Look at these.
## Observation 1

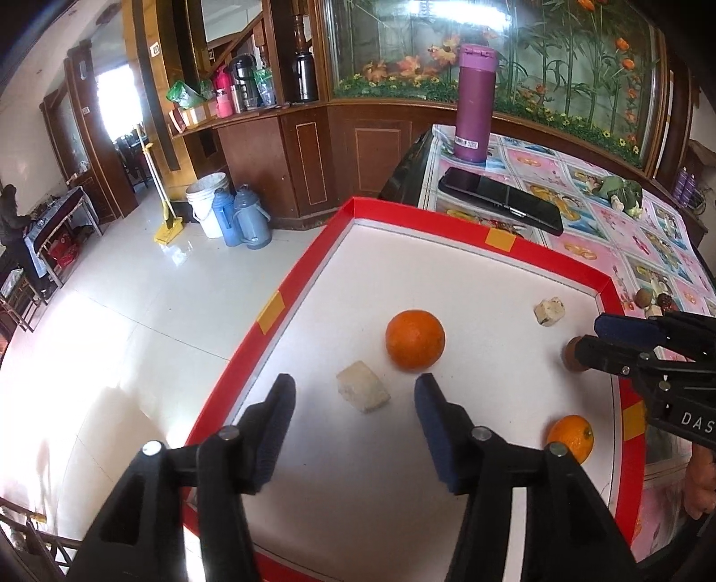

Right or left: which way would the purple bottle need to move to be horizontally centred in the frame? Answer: Left.
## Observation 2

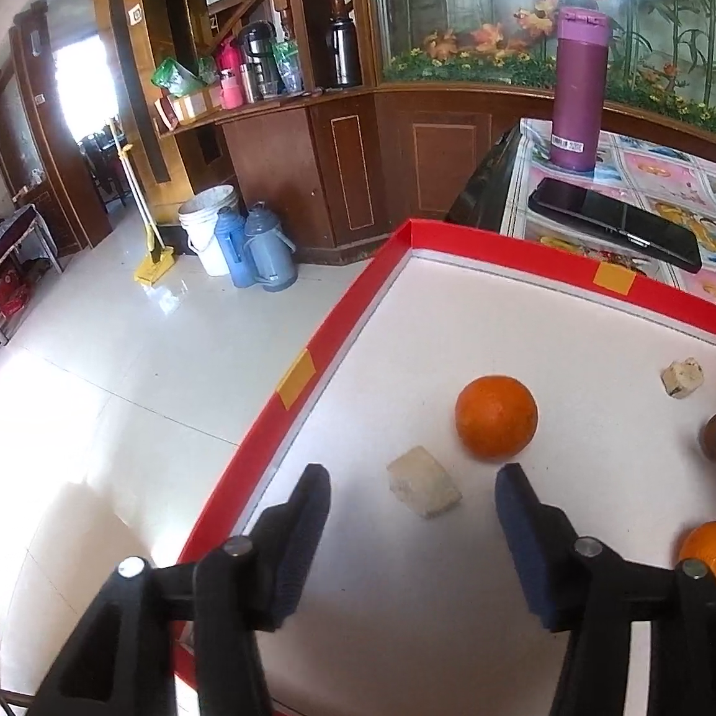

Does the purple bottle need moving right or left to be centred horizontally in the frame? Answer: Left.
